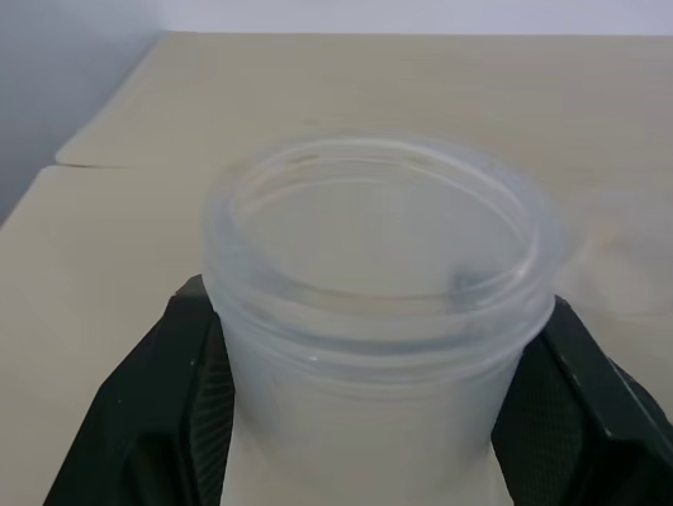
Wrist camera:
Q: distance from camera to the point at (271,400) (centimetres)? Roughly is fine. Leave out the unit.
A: 7
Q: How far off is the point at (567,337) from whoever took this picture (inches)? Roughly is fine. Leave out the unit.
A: 3
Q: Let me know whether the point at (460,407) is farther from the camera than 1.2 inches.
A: Yes
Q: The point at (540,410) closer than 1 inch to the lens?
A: No
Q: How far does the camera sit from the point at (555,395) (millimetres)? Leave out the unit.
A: 64
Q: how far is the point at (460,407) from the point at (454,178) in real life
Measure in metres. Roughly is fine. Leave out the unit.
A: 0.04
